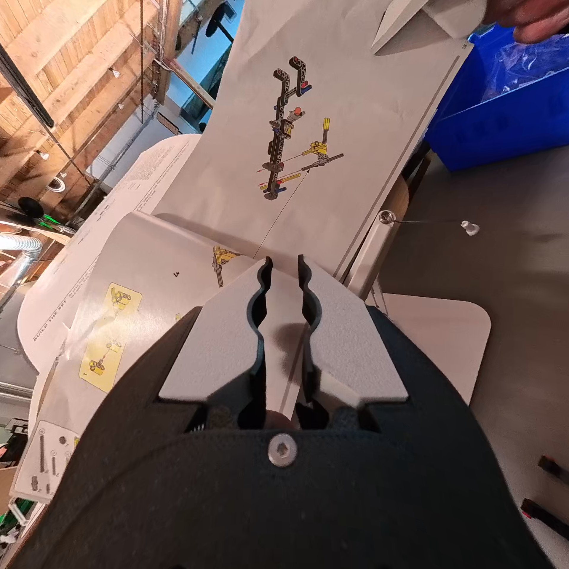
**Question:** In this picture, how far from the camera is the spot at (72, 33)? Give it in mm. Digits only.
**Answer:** 3112

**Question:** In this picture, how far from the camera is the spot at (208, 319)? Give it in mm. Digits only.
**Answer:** 89

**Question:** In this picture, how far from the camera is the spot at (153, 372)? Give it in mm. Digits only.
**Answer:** 69

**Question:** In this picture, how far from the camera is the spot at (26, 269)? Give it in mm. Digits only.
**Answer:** 4915

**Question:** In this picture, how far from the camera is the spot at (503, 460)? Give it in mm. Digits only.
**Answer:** 199

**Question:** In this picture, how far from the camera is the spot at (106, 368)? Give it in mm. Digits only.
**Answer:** 178

